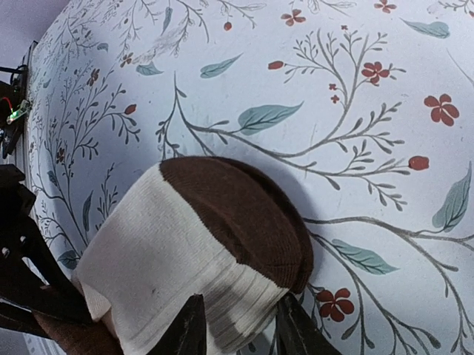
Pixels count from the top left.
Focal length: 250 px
### What's the left-right and up-down distance between where the gripper is pointing and the brown fabric @ (254,220)? No need to be exact. Use a full sentence.
The planar move that aligns the end effector with the brown fabric @ (254,220) is 0 centimetres right and 3 centimetres up.

### Estimate depth: the brown fabric @ (254,220). No need to be exact. Use a full sentence.
The brown fabric @ (254,220) sits 9 centimetres from the camera.

